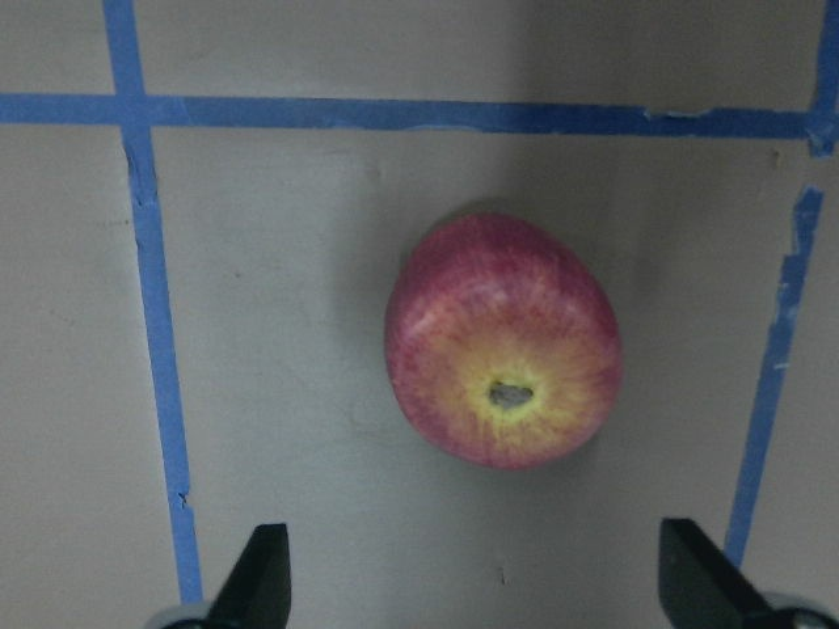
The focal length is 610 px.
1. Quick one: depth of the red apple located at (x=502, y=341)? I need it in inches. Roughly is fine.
It's 7 inches away.
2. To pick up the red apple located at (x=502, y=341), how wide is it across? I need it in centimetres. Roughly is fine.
Close to 7 centimetres.
